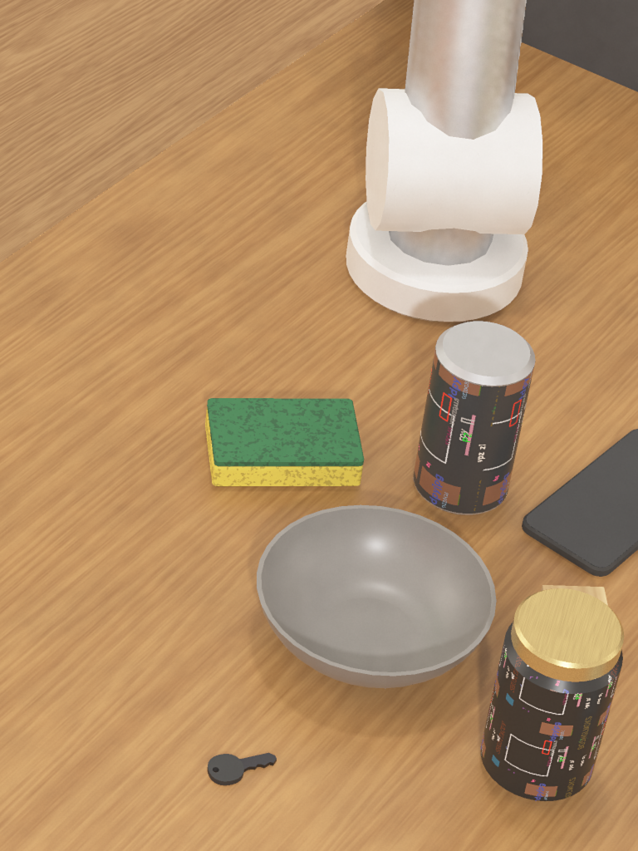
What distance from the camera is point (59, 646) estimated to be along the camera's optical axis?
1.421 m

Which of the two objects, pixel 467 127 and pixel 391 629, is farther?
pixel 467 127

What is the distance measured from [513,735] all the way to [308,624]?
177mm

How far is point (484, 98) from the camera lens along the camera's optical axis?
163.5 centimetres

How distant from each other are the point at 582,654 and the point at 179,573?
0.306 meters

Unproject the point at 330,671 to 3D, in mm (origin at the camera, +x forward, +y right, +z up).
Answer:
(1380, 7, -148)

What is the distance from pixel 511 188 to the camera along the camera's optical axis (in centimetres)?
165.7

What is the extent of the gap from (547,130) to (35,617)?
71.9 centimetres

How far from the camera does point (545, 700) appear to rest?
130.5 centimetres

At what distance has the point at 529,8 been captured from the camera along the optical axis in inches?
79.33

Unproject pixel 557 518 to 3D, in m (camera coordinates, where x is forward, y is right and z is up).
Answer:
(1.547, 0.162, -0.063)

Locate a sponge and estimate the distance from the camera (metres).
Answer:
[283,442], 1.552 metres

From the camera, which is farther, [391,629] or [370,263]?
[370,263]

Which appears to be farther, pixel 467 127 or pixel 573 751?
pixel 467 127

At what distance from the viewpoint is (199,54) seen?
3413 mm

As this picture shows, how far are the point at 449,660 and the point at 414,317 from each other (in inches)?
15.49

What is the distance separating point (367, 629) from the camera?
1.455m

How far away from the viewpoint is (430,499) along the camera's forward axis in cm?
155.0

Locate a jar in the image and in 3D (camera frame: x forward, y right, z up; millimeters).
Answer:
(552, 694), at (1300, 133, -153)
